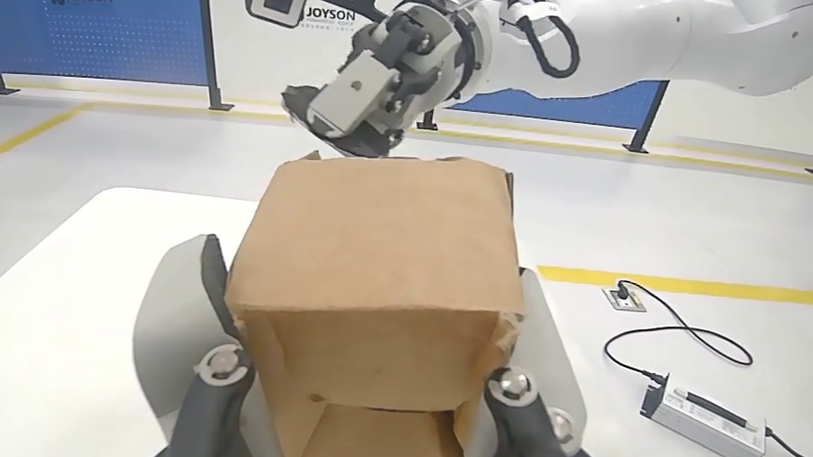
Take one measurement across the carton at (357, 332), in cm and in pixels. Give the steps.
Physical span ≈ 6.0 cm
Opposite edges: (240, 332), (515, 333)
Span in pixels = √((515 − 240)² + (333 − 332)²) = 275 px
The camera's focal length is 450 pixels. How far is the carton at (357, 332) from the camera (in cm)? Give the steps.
Distance from the camera = focal length × physical span / span in pixels = 450 × 6.0 / 275 = 9.8 cm
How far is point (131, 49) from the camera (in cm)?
275.6
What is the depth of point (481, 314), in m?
0.096
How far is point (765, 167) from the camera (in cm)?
296.5
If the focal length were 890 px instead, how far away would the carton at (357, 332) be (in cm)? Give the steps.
Distance from the camera = focal length × physical span / span in pixels = 890 × 6.0 / 275 = 19.4 cm
